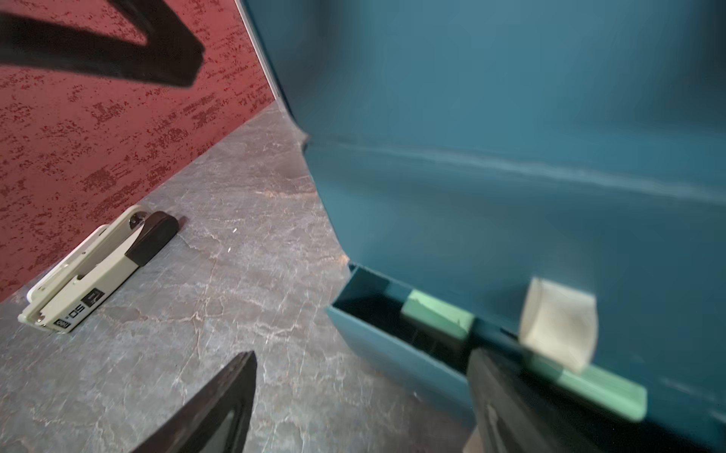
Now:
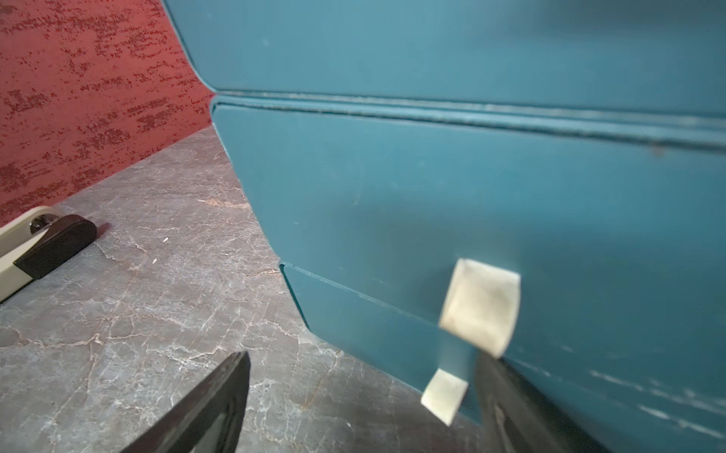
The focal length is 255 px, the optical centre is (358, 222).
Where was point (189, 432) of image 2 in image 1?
on the gripper
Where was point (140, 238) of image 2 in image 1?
[214, 229]
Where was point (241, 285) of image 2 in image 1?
[306, 271]
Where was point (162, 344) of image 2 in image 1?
[248, 321]
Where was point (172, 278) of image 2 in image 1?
[246, 265]
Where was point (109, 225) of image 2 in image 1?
[186, 218]
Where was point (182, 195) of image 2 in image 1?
[241, 188]
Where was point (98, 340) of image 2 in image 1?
[198, 317]
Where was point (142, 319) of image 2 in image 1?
[228, 301]
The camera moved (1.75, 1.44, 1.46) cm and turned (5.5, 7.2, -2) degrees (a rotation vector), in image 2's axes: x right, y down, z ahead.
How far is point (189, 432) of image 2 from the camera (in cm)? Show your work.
Same point in image 1: it moves with the camera, so can't triangulate
Depth ~ 6.5 cm
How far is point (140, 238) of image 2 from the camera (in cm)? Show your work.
Same point in image 1: (214, 229)
Lens distortion: small
Without the rotation = (214, 229) rotated by (-5.5, -7.2, 2) degrees = (166, 249)
Parallax in x = 166 - 140 = 26 px
Pixels from centre = 166 - 358 = -192 px
Depth = (focal length * move right - pixels from centre * move ahead) / parallax = (255 * 1.75 - (-192) * 1.46) / 26 = (446.25 - (-280.32)) / 26 = 726.57 / 26 = 27.9 cm
